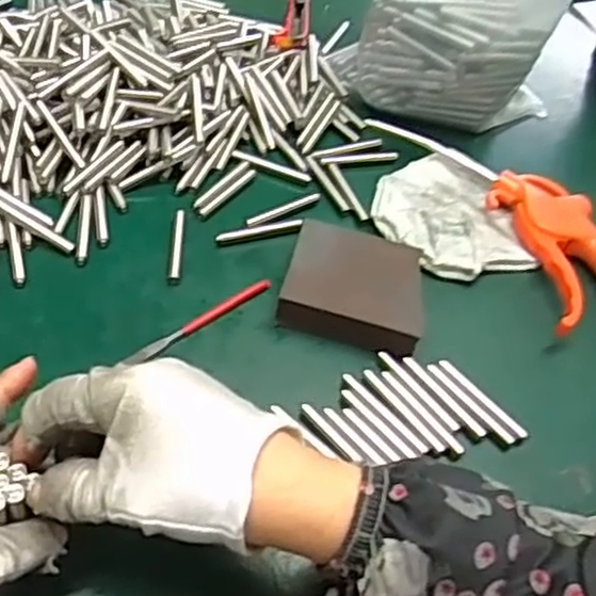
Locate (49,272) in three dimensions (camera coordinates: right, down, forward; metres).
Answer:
(-0.152, -0.015, 0.449)

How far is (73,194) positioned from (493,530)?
13.23 inches

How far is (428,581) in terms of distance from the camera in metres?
0.27

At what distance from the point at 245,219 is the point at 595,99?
0.36 m

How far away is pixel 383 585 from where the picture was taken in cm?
26.8

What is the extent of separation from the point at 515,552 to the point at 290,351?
0.20 meters

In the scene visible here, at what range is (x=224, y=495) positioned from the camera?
0.27m

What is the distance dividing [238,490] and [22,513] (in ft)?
0.34

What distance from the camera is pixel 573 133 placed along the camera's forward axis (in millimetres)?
708

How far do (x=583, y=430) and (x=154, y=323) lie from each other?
0.808 ft

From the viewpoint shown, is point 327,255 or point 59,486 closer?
point 59,486

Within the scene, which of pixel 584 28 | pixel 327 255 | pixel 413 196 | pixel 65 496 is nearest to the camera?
pixel 65 496

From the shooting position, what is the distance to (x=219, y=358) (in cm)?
43.0

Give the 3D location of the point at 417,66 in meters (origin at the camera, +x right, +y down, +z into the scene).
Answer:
(0.087, -0.170, 0.556)

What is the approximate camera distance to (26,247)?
45.3 cm

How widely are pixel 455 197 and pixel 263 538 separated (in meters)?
0.33

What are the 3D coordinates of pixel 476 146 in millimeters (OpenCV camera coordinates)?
(140, -121, 610)

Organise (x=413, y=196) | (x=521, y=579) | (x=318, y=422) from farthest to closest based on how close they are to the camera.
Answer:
(x=413, y=196), (x=318, y=422), (x=521, y=579)

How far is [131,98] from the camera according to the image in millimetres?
518

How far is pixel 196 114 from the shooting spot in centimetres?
52.4

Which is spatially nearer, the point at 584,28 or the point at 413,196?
the point at 413,196

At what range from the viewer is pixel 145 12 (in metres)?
0.58

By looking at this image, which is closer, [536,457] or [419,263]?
[536,457]
